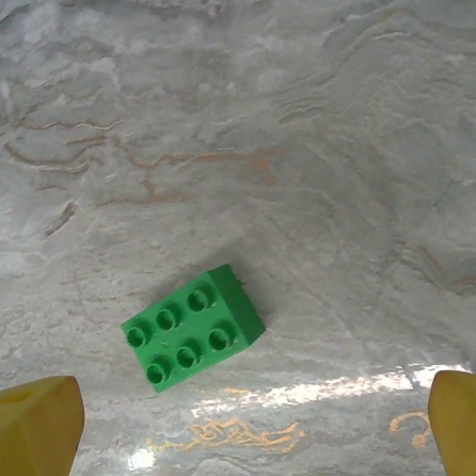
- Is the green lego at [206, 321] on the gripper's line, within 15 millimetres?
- No.
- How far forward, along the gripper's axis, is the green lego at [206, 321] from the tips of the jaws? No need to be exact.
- 58 millimetres.
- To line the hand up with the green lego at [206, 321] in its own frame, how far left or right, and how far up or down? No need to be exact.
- Left: 18 millimetres; down: 23 millimetres.
